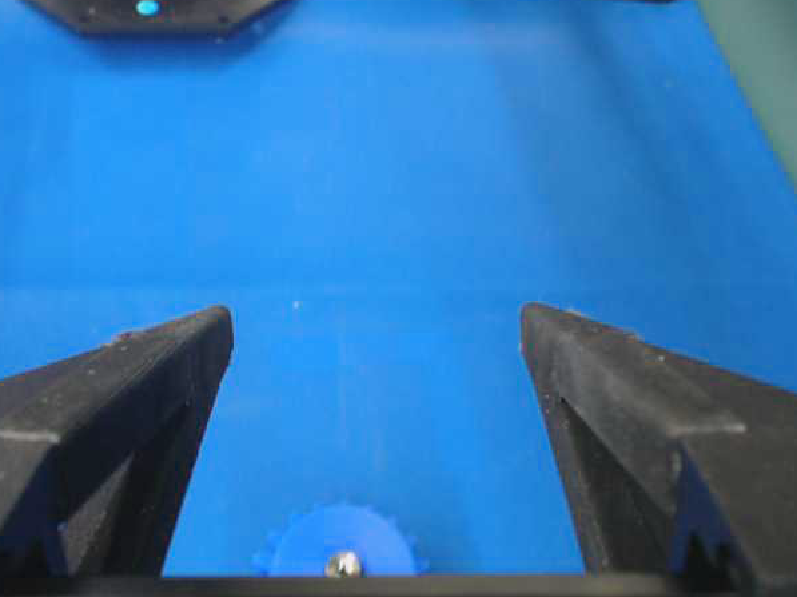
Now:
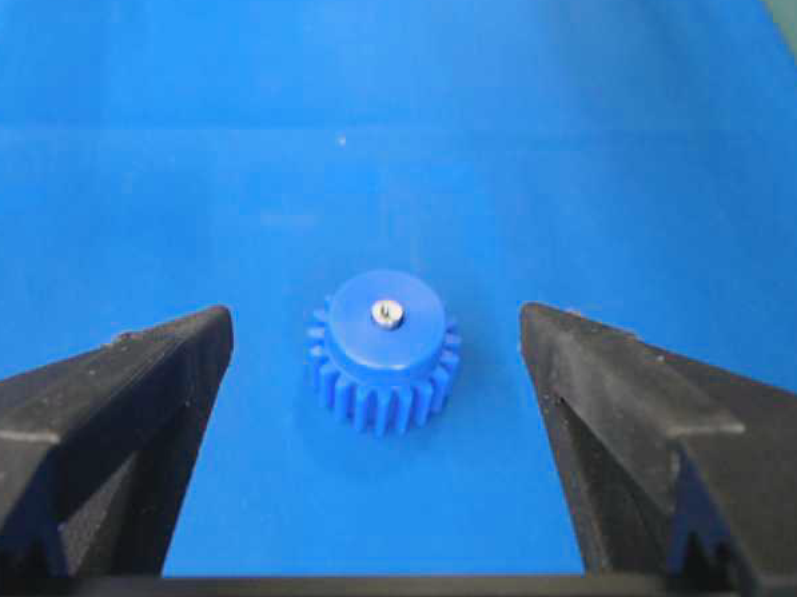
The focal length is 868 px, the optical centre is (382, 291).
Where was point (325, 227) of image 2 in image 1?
[272, 417]
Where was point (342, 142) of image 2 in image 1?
[295, 305]
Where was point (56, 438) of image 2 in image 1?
on the gripper
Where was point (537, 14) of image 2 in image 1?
[517, 143]
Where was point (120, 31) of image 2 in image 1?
[47, 161]
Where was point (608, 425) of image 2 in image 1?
on the gripper
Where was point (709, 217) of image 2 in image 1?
hidden
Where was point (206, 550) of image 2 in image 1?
out of view
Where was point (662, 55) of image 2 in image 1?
[656, 194]
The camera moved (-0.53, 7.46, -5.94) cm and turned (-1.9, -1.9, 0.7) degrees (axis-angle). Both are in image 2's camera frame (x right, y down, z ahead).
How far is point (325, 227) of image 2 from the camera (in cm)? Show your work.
In image 1: (272, 417)
Lens distortion: small
Without the rotation = (272, 417) rotated by (1.9, 1.9, -0.7) degrees = (303, 388)
Disparity in y = 388 - 227 = 161 px
Pixels from centre = 388 - 291 = 97 px
Depth = (focal length · move down - pixels from centre · move ahead) / disparity = (868 · 7.46 - 97 · (-5.94)) / 161 = (6475.28 - (-576.18)) / 161 = 7051.46 / 161 = 43.8 cm
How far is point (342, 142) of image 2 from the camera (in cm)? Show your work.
In image 1: (295, 305)
Lens distortion: small
Without the rotation = (295, 305) rotated by (1.9, 1.9, -0.7) degrees = (324, 277)
Disparity in y = 277 - 142 = 135 px
Pixels from centre = 277 - 291 = -14 px
Depth = (focal length · move down - pixels from centre · move ahead) / disparity = (868 · 7.46 - (-14) · (-5.94)) / 135 = (6475.28 - 83.16) / 135 = 6392.12 / 135 = 47.3 cm
